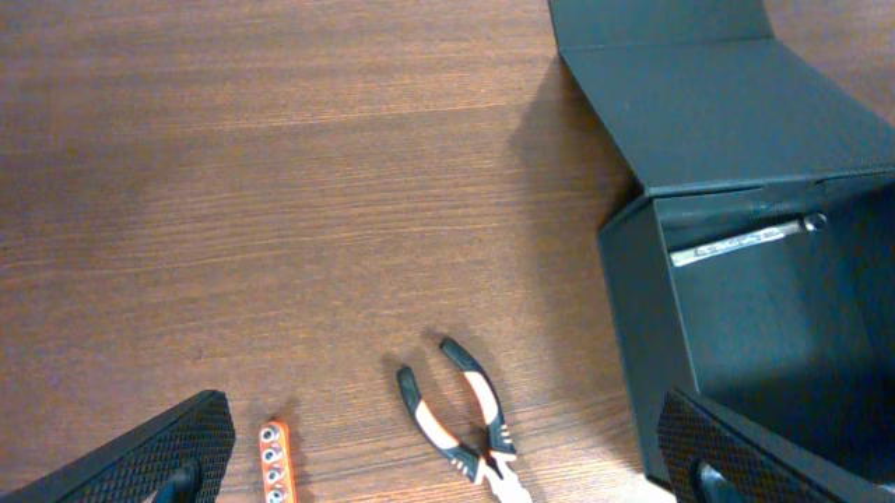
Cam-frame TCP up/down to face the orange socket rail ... Down.
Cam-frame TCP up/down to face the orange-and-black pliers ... Down.
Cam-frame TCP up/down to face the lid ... Up.
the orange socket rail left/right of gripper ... Left.
